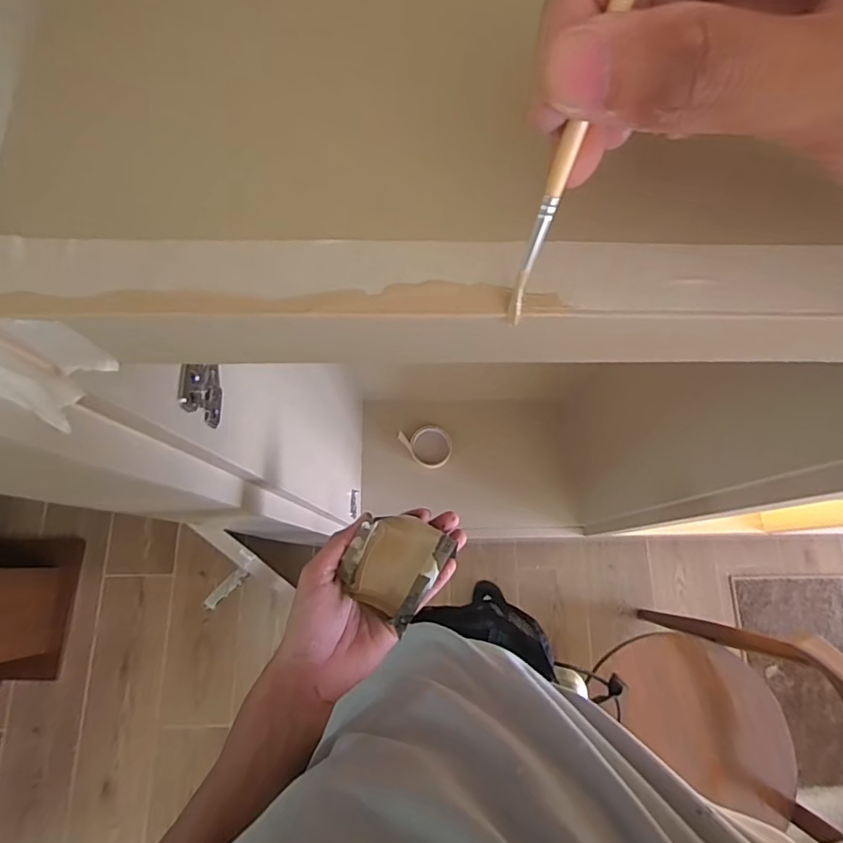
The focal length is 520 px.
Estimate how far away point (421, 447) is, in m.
1.074
